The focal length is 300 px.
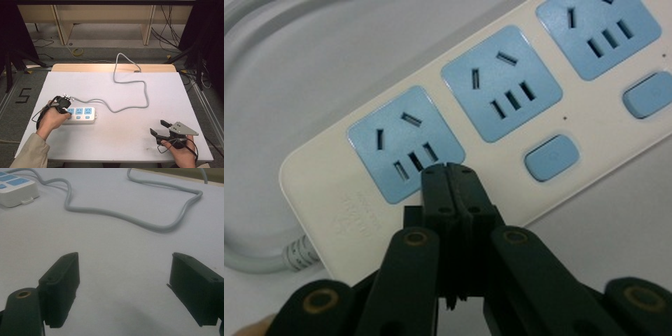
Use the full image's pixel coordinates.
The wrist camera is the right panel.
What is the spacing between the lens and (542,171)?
112mm

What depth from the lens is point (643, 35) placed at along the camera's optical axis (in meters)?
0.12

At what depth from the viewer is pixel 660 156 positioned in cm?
14.5

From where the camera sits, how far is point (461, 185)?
0.279 ft

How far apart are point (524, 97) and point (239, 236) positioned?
143 mm

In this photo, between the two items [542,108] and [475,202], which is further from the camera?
[542,108]

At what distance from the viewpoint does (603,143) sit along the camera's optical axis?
11.4 cm

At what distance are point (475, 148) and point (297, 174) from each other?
68mm

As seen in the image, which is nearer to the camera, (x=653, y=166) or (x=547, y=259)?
(x=547, y=259)

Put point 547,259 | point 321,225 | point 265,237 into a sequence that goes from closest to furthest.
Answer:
point 547,259, point 321,225, point 265,237

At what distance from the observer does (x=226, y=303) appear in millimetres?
135

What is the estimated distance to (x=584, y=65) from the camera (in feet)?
0.38

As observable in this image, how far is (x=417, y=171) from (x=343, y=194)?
29 mm

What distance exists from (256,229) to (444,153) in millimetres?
100

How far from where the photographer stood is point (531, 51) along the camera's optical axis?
0.379ft

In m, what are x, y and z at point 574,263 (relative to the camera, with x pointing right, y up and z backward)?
(0.056, -0.043, -0.141)

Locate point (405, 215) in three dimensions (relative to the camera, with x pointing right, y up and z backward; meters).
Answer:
(-0.013, -0.014, -0.091)
